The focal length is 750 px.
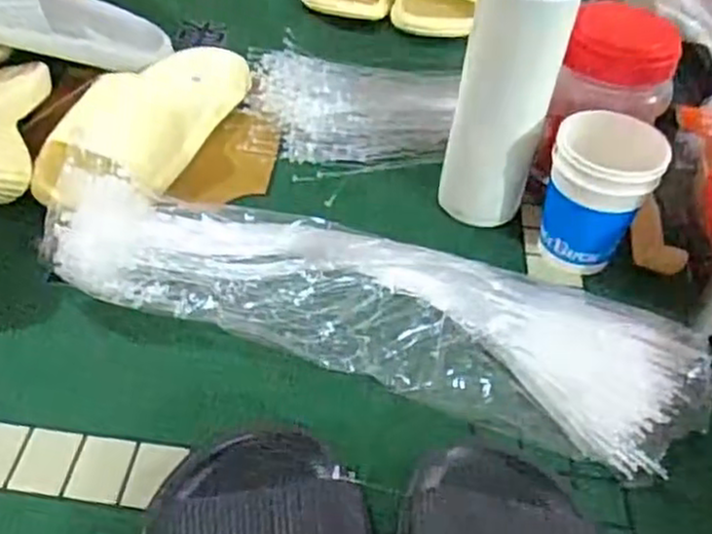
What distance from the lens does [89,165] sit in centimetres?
48.1

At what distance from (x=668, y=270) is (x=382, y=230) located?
20.8cm

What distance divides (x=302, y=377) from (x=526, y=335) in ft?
0.47

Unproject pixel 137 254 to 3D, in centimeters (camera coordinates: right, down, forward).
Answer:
(-14.0, -0.8, 47.3)

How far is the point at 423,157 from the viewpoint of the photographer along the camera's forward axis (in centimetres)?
64.0

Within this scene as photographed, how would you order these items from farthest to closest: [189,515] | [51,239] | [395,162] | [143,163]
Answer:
[395,162] > [143,163] > [51,239] > [189,515]

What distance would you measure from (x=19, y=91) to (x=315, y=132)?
24.7 centimetres

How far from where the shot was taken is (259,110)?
2.155 feet

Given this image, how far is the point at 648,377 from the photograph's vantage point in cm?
44.5

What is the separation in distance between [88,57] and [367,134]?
0.24 meters

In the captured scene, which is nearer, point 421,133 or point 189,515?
point 189,515

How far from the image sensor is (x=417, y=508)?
0.38 m

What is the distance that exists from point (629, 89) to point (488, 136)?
120mm

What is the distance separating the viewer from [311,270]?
1.638ft

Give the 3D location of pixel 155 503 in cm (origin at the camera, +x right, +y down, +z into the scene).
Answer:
(-9.9, 11.7, 36.7)

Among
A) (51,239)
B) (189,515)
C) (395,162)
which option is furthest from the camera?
(395,162)

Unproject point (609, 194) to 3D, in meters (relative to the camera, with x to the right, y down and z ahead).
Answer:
(0.167, -0.048, 0.498)

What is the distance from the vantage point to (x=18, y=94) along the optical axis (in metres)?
0.61

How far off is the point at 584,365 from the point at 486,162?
0.538 ft

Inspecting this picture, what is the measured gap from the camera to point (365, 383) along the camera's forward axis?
0.46 metres

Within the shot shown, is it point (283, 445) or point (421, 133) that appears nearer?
point (283, 445)

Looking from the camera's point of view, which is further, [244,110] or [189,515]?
[244,110]

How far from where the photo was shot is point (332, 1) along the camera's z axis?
834mm
